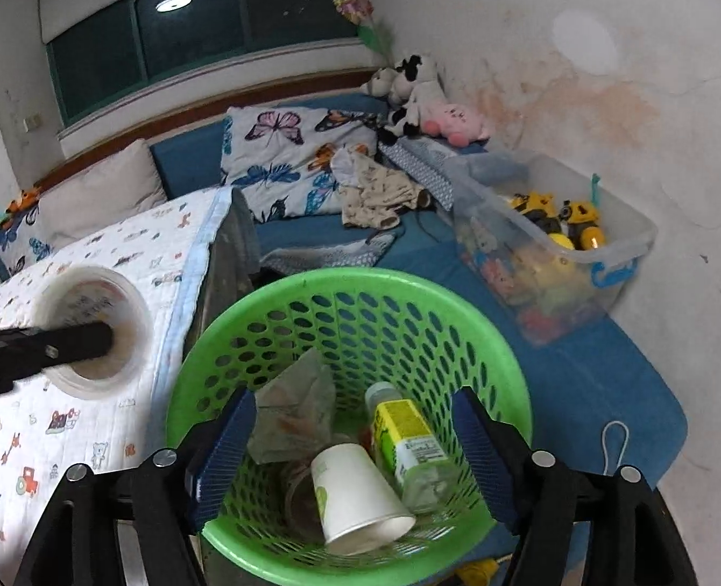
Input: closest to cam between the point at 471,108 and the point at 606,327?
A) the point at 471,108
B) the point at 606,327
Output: B)
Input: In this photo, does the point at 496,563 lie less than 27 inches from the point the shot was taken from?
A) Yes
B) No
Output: A)
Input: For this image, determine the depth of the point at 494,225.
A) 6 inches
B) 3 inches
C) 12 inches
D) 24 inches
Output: D)
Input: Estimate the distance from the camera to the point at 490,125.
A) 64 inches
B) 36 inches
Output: B)
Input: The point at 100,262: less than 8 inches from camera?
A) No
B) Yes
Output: A)
